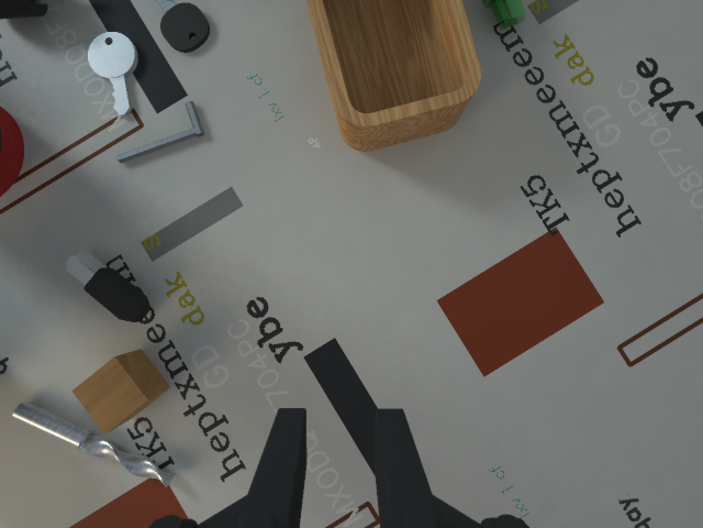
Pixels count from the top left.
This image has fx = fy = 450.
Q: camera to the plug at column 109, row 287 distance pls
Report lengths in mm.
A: Around 217 mm.
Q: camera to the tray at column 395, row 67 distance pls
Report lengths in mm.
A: Around 230 mm.
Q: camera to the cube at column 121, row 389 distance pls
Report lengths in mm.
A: Around 204 mm.
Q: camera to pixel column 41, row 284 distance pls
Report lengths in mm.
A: Around 231 mm.
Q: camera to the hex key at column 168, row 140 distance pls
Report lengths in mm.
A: Around 229 mm.
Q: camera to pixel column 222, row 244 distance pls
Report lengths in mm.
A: Around 231 mm.
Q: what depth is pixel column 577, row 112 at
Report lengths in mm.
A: Around 231 mm.
